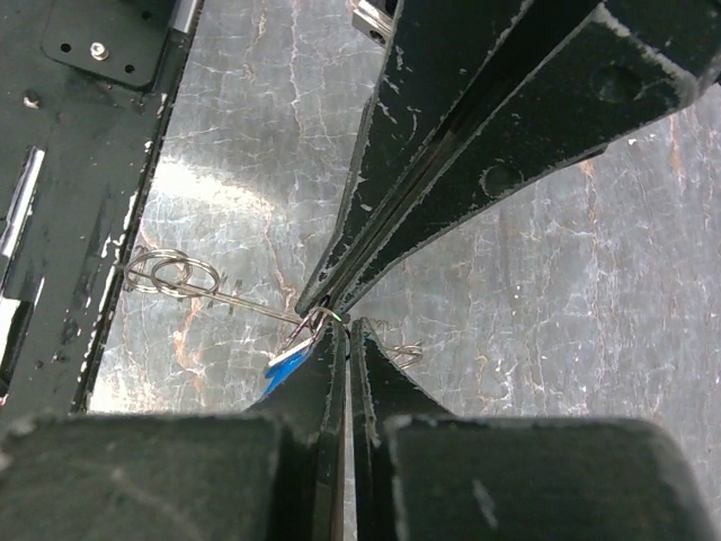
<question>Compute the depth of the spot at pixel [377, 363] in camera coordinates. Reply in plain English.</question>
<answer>11 cm from the camera.</answer>
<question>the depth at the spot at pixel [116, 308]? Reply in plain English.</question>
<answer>I'd say 32 cm.</answer>
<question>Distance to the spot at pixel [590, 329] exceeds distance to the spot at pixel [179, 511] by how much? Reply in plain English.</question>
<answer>The spot at pixel [590, 329] sits 39 cm further back.</answer>
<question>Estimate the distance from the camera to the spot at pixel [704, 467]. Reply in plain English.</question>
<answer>It's roughly 44 cm from the lens.</answer>
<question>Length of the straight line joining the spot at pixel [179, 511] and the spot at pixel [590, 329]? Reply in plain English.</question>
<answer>The distance is about 44 cm.</answer>
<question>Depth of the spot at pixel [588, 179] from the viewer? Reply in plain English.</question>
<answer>About 42 cm from the camera.</answer>
